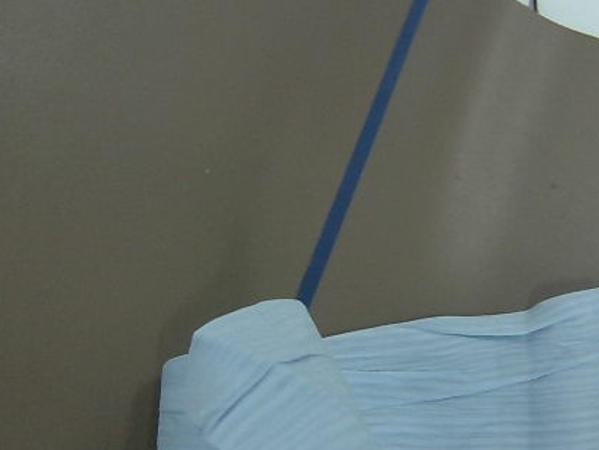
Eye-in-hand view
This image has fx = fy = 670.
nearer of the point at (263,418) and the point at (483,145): point at (263,418)
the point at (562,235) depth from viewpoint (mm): 403
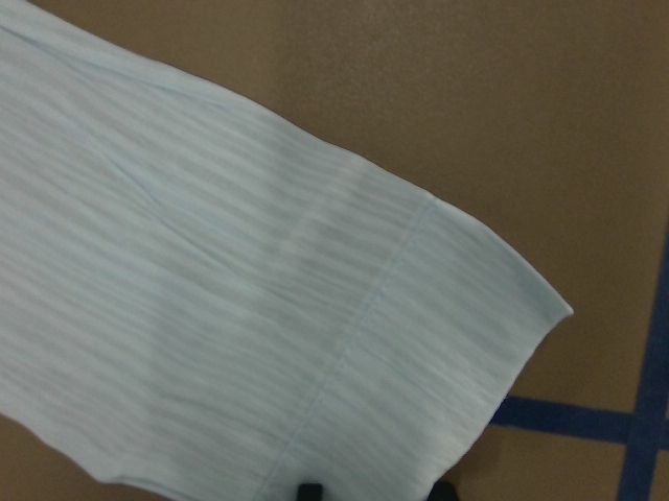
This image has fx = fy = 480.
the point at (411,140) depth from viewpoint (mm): 145
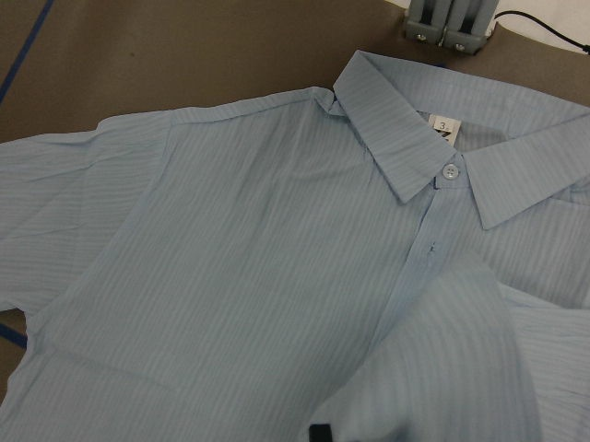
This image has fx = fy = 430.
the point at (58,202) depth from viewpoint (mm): 397
